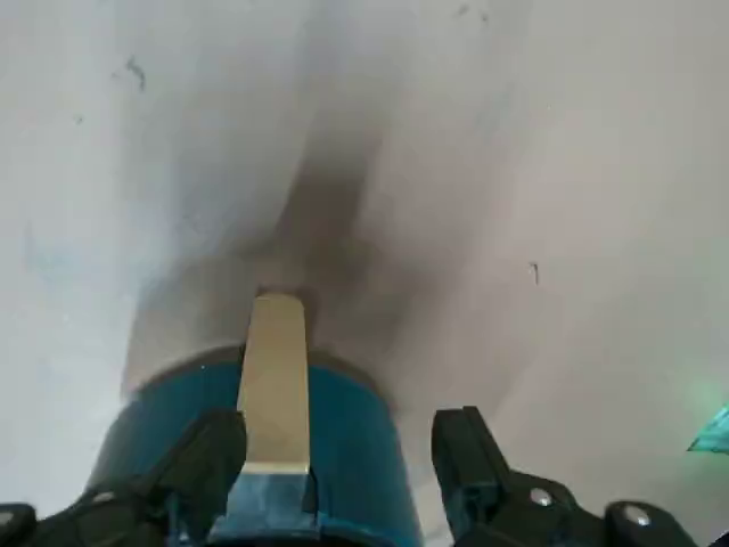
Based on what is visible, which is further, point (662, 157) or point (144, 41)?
point (662, 157)

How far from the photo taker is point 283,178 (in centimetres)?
24.4

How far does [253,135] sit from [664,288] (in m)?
0.33

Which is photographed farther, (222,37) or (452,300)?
(452,300)

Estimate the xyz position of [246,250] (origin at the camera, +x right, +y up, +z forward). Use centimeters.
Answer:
(-7.3, 1.7, 26.5)

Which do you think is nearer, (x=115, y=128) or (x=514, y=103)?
(x=115, y=128)

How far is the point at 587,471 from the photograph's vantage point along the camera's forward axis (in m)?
0.48

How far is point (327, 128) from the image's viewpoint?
0.766 feet

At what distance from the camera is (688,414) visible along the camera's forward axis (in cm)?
45.5

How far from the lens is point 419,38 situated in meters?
0.22

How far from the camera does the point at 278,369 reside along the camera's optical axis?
225mm

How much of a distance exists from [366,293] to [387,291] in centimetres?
1.5

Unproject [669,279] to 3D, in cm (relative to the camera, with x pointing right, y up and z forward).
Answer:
(23.5, -0.1, 34.0)

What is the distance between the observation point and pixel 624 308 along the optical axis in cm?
34.9

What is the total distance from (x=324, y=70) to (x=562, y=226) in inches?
7.23

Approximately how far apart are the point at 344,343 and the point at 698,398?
1.244 ft

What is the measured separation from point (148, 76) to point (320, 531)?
0.767 ft

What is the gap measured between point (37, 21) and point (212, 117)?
77mm

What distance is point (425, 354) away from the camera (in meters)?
0.34

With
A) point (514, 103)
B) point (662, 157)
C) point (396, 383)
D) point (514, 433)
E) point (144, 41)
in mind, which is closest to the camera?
point (144, 41)

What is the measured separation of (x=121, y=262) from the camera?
0.838 ft

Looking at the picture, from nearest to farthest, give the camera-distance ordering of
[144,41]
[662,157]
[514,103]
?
[144,41] < [514,103] < [662,157]

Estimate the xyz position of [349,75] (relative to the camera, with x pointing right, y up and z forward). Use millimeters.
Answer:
(-10, 102, 221)
